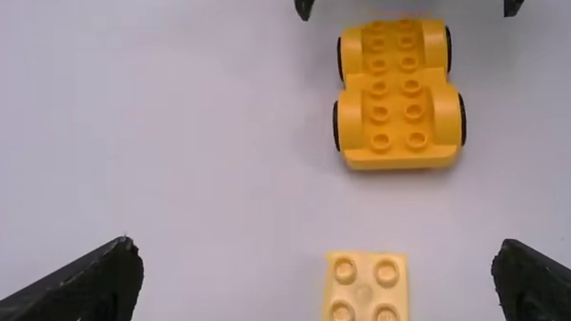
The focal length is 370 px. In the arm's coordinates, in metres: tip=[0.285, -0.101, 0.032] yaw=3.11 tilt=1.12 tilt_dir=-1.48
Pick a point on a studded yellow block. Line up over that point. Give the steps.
Studded yellow block: pixel (365, 313)
Where the gripper would land: (353, 305)
Error right in the picture ~ 0.004 m
Error up in the picture ~ -0.003 m
Picture right, in the arm's axes = (cos(yaw), sin(yaw)) = (cos(3.11), sin(3.11)) = (-1.000, 0.032)
Picture up, in the arm's axes = (-sin(yaw), cos(yaw)) = (-0.032, -1.000)
Move = error right * picture right + error up * picture up = 0.004 * (-1.000, 0.032) + (-0.003) * (-0.032, -1.000) = (-0.004, 0.003) m
Goal = tip + move = (0.285, -0.101) + (-0.004, 0.003) = (0.281, -0.098) m
Length of the move = sqrt((-0.004)**2 + 0.003**2) = 0.005 m
Already lined up (within 0.02 m)? 0.005 < 0.02, so yes
